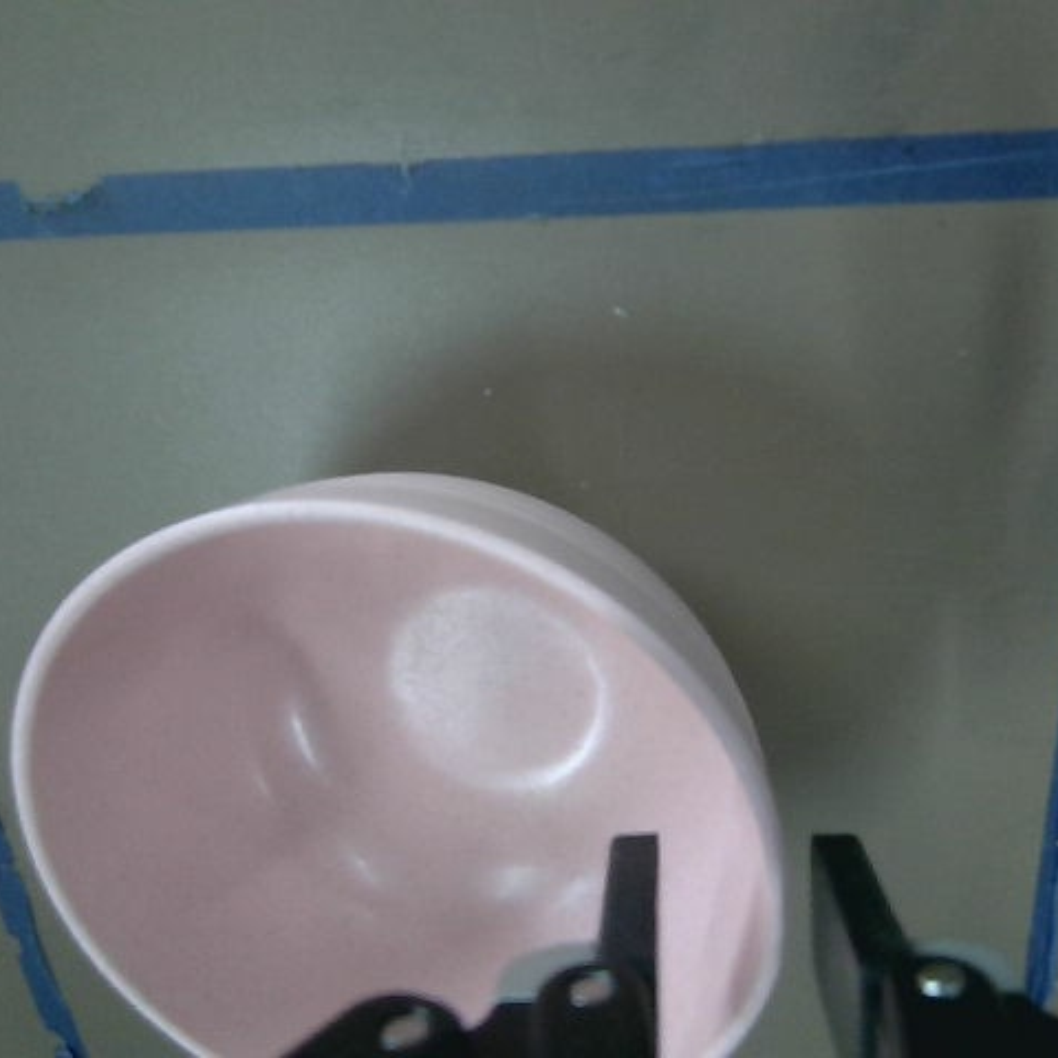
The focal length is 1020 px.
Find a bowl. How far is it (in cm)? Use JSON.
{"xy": [347, 772], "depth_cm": 20.3}
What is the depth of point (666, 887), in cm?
18.0
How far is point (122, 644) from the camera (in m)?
0.16
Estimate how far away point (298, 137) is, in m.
0.17
